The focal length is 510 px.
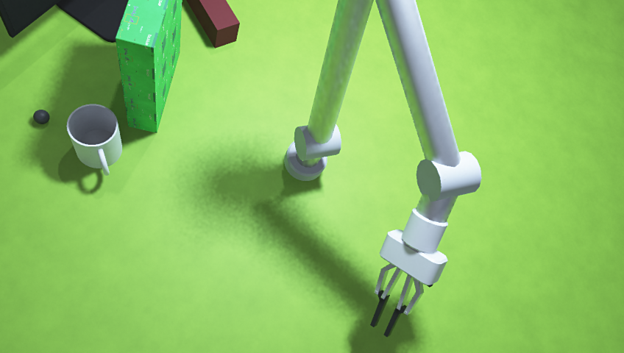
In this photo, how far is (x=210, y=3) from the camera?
44.38 inches

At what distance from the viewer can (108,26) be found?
3.630ft

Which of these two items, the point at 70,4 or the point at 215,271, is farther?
the point at 70,4

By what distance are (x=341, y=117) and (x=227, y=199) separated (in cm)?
33.5

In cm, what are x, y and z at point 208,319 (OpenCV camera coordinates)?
(-19.3, 26.7, 95.2)

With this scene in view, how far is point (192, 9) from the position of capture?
1.19 meters

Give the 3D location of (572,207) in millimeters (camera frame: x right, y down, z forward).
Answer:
(646, 76, 1267)

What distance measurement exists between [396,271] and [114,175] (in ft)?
1.88

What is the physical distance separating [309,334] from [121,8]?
2.653 ft

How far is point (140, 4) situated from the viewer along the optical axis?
0.81m

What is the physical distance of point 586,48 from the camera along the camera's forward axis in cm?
149.2

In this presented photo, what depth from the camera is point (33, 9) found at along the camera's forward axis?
0.93 meters

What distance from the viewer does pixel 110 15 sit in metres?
1.12

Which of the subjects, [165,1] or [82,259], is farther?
[82,259]

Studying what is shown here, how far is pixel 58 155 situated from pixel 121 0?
1.274 feet

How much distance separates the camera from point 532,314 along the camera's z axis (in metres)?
1.13

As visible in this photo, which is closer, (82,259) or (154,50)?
(154,50)

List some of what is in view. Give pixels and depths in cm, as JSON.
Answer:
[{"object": "mug", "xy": [95, 132], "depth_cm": 102.1}, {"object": "ball", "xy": [41, 116], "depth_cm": 98.1}, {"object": "box", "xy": [148, 58], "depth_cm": 81.4}]
